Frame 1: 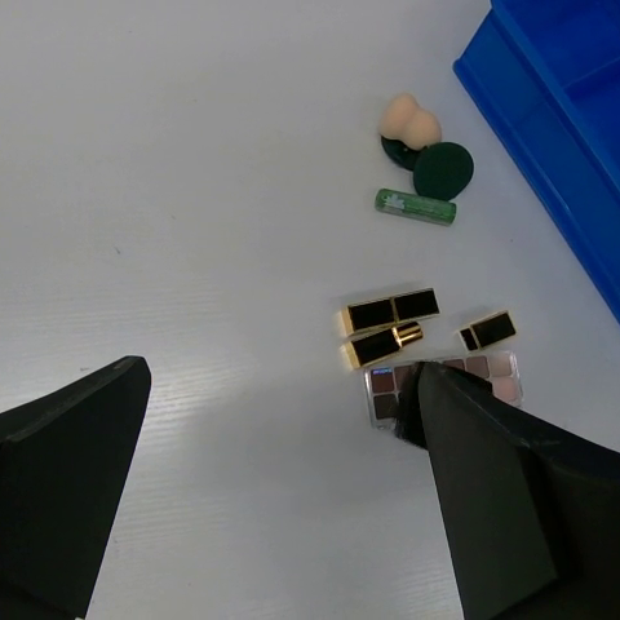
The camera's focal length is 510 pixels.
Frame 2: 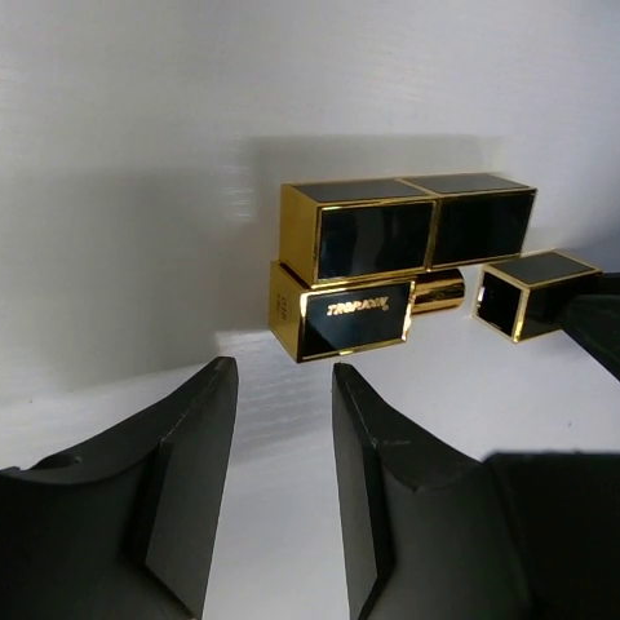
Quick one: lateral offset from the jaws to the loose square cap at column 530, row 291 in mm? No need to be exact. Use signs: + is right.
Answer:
83
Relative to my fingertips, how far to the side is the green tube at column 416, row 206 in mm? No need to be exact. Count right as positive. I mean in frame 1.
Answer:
102
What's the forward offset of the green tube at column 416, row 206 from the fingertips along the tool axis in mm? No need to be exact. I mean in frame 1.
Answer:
263
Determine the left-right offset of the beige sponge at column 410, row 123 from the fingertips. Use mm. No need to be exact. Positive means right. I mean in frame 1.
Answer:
95
